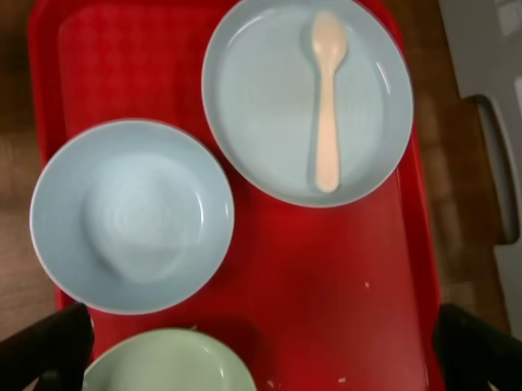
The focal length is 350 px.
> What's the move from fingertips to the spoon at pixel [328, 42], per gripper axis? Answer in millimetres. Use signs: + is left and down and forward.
[-55, -58, +263]
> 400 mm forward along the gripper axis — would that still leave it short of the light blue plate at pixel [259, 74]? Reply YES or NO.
NO
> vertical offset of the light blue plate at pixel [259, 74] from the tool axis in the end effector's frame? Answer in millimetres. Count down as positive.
-35
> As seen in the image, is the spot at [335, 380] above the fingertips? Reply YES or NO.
NO
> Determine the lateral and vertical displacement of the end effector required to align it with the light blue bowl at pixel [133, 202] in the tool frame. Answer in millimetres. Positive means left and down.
[+97, +46]
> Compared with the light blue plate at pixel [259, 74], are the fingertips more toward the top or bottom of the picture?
bottom
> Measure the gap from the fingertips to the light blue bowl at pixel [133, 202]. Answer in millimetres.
193
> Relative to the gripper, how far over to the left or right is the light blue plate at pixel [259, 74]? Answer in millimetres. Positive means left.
+5
